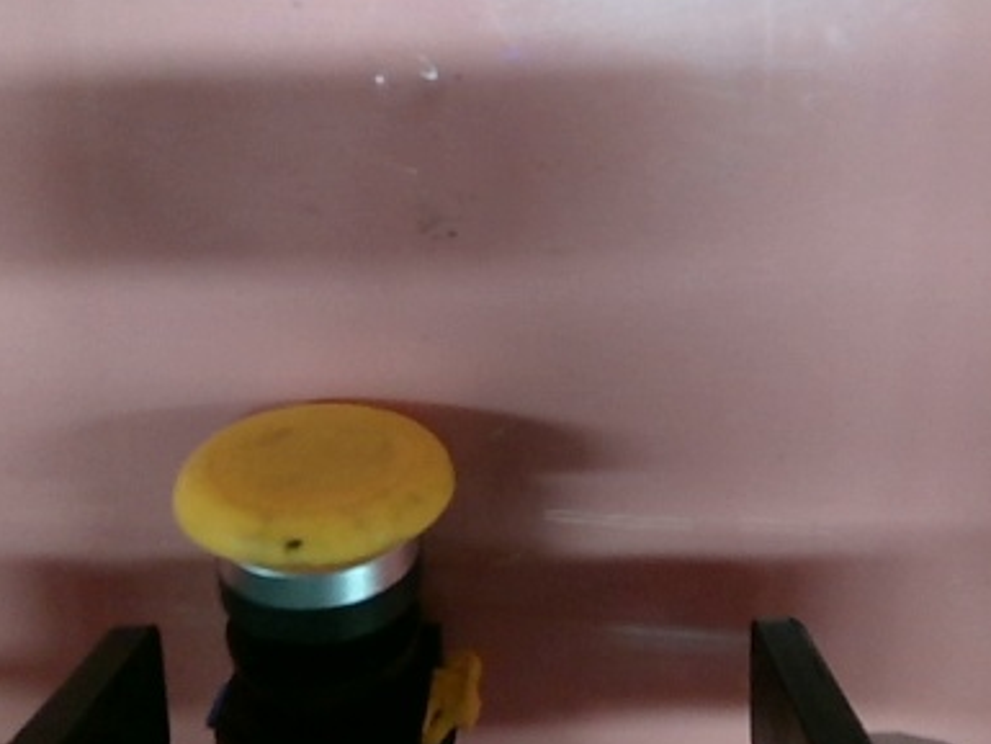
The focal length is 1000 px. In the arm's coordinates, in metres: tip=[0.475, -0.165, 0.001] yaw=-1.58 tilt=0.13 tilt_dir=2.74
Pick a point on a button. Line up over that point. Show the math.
Button: pixel (315, 660)
Going straight down, the gripper lands at: (460, 652)
Offset right in the picture ≈ -0.018 m
Offset up in the picture ≈ 0.011 m
Picture right, in the arm's axes = (cos(yaw), sin(yaw)) = (cos(-1.58), sin(-1.58)) = (-0.009, -1.000)
Picture up, in the arm's axes = (-sin(yaw), cos(yaw)) = (1.000, -0.009)
Move = offset right · picture right + offset up · picture up = -0.018 · (-0.009, -1.000) + 0.011 · (1.000, -0.009) = (0.011, 0.018) m
New position = tip + move = (0.475, -0.165) + (0.011, 0.018) = (0.486, -0.147) m
Distance to move = √(0.011² + 0.018²) = 0.021 m
Already lined up (within 0.02 m)? 0.021 ≥ 0.02, so no
